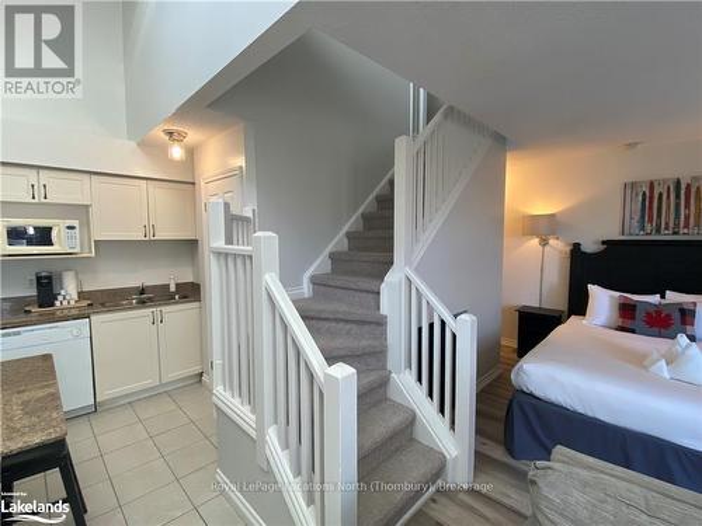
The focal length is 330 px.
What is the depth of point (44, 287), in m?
2.93
